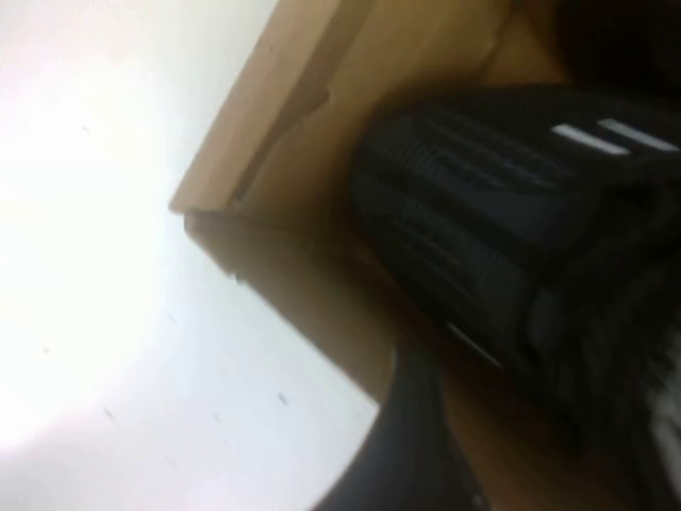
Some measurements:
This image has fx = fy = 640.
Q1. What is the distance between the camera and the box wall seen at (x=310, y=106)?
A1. In camera coordinates, the box wall seen at (x=310, y=106) has a depth of 0.229 meters.

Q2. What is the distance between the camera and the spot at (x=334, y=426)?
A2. In camera coordinates, the spot at (x=334, y=426) has a depth of 0.329 meters.

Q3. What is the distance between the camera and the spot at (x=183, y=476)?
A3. In camera coordinates, the spot at (x=183, y=476) has a depth of 0.375 meters.

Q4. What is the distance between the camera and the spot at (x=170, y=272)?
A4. In camera coordinates, the spot at (x=170, y=272) has a depth of 0.402 meters.

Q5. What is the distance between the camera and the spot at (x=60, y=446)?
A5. In camera coordinates, the spot at (x=60, y=446) has a depth of 0.432 meters.

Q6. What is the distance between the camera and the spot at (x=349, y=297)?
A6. In camera coordinates, the spot at (x=349, y=297) has a depth of 0.256 meters.

